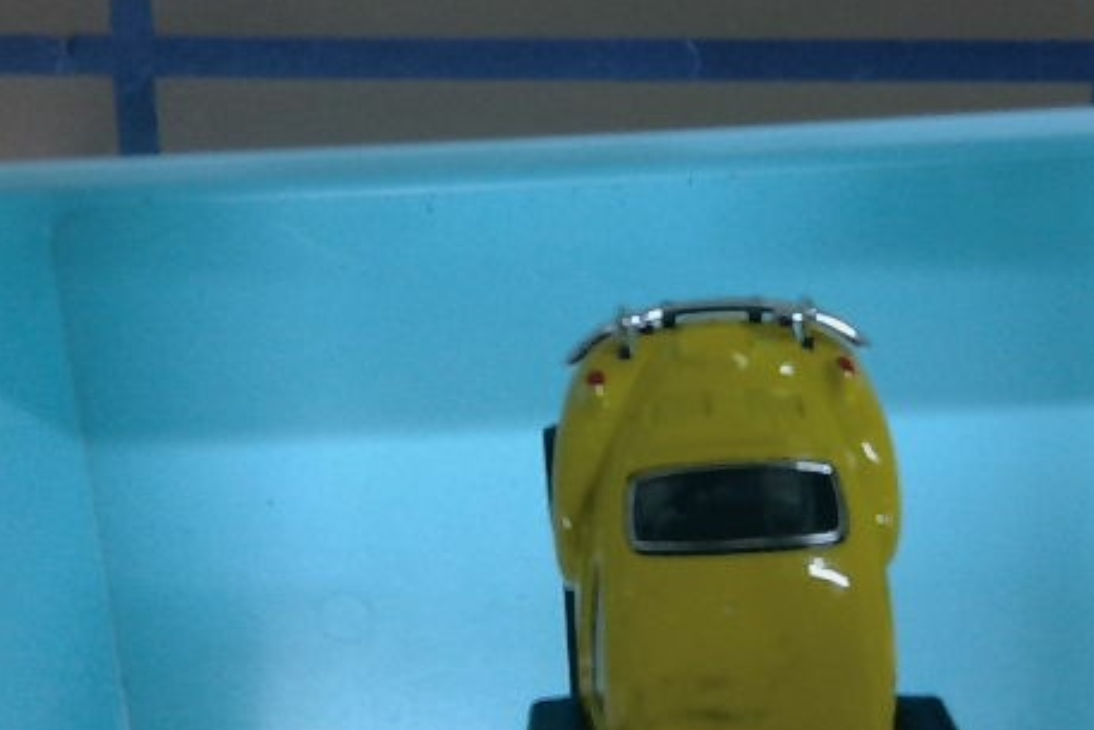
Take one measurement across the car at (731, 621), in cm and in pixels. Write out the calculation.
Real size ≈ 4.0 cm
Opposite edges: (573, 628), (894, 614)
Apparent size = √((894 - 573)² + (628 - 614)²) = 321 px
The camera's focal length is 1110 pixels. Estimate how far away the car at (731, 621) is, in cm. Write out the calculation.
Distance = focal length × real size / apparent size = 1110 × 4.0 / 321 = 13.8 cm
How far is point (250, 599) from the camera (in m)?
0.291
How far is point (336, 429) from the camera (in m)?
0.282
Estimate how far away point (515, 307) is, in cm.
27.6
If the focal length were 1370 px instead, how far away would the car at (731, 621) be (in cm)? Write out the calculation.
Distance = focal length × real size / apparent size = 1370 × 4.0 / 321 = 17.1 cm
